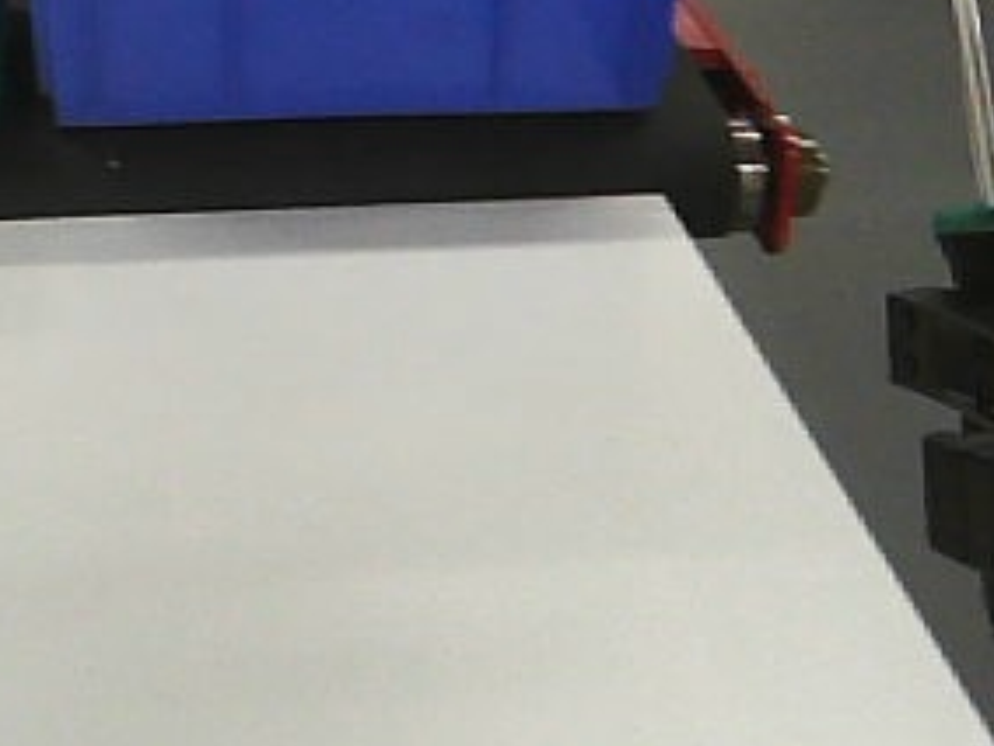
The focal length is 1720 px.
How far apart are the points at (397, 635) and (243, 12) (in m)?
0.49
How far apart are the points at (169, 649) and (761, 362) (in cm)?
41.9
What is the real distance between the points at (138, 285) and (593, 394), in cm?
30.7
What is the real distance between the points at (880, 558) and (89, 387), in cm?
44.8
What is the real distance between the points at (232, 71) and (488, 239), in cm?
21.3
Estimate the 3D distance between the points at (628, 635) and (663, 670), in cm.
2.7
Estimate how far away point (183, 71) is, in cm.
120.5
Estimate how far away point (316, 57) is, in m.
1.21
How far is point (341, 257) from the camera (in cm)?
115.2
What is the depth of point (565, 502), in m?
0.92
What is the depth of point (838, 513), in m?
0.91
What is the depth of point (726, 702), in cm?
78.8
